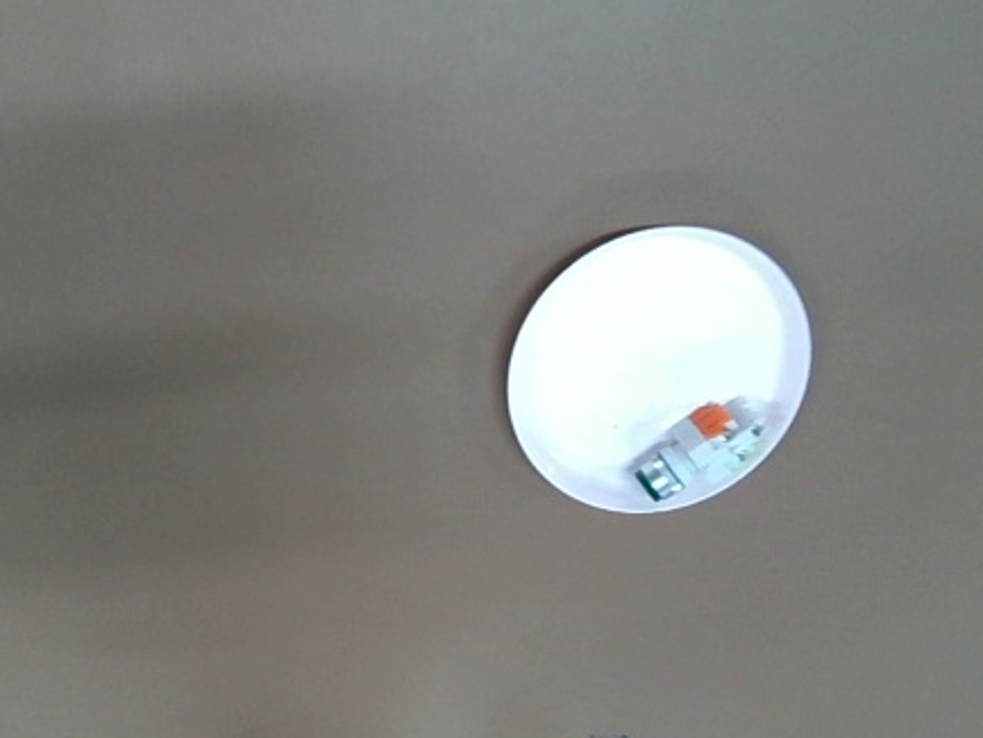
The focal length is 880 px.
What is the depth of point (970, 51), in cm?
48.2
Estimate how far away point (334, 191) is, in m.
0.501
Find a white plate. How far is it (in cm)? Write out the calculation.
Pixel: (677, 319)
Edge pixels: (509, 370), (809, 370)
Span in the image = 809 - 509 = 300 px
Real span ≈ 18.8 cm
Distance = focal length × real span / span in the image = 880 × 18.8 / 300 = 55.1 cm
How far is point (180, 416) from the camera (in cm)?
55.3
